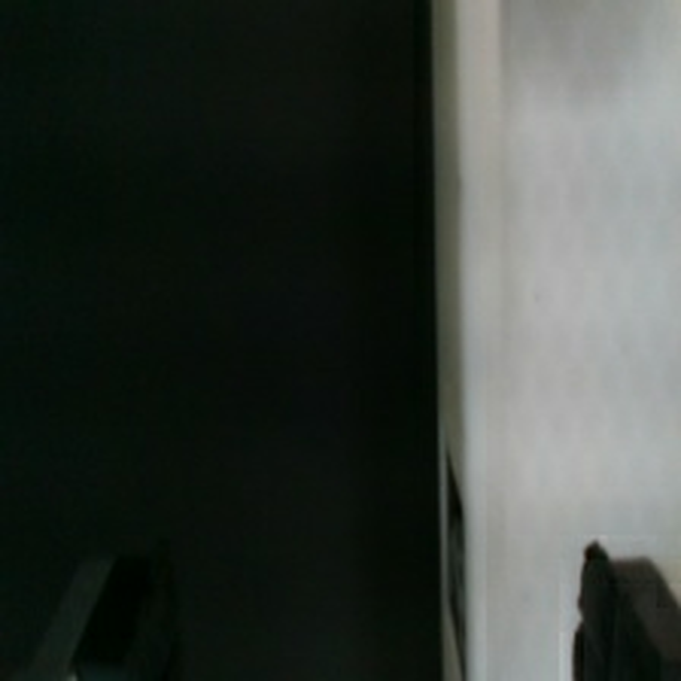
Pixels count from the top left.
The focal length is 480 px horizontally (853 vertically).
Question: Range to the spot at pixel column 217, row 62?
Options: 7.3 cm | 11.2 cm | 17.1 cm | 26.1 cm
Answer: 11.2 cm

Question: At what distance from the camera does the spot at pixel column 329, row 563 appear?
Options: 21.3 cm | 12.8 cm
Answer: 12.8 cm

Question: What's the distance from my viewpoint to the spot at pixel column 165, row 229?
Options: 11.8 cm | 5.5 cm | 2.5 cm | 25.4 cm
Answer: 11.8 cm

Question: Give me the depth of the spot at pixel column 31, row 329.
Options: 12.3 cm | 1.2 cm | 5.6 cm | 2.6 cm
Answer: 12.3 cm

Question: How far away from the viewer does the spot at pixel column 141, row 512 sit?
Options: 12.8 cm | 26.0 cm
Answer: 12.8 cm

